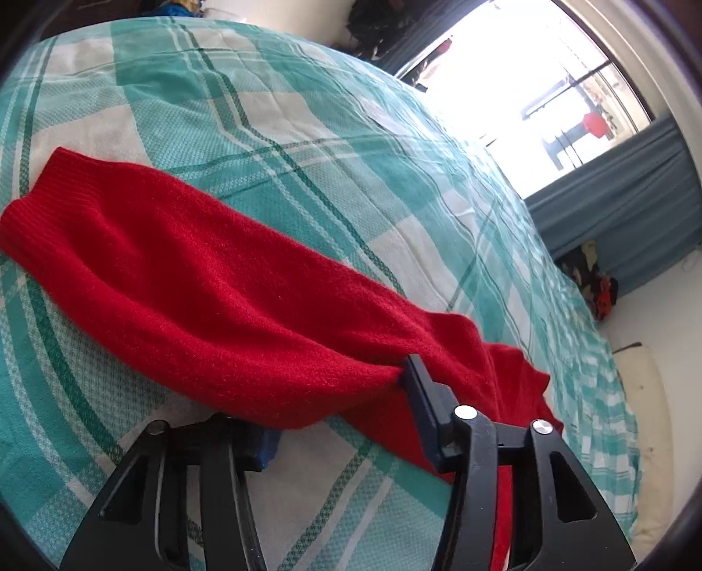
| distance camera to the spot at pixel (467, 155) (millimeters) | 602 |
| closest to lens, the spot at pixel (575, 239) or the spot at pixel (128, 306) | spot at pixel (128, 306) |
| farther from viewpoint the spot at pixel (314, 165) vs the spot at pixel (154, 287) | spot at pixel (314, 165) |
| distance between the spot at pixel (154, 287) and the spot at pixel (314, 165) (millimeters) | 146 |
